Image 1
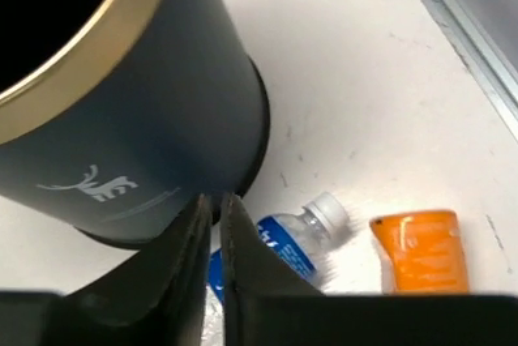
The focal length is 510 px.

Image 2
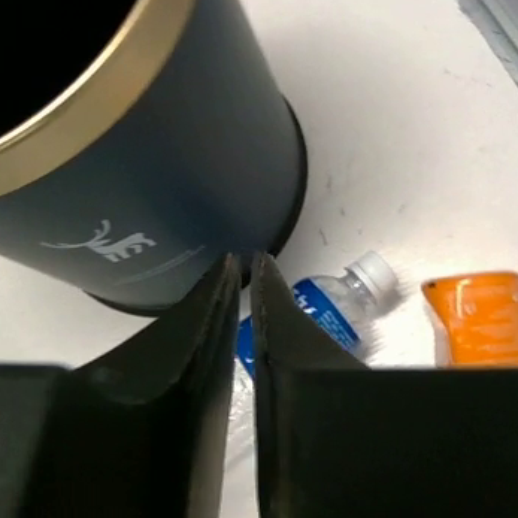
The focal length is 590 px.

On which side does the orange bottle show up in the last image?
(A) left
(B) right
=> (B) right
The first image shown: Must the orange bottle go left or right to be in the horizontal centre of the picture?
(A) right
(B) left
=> (B) left
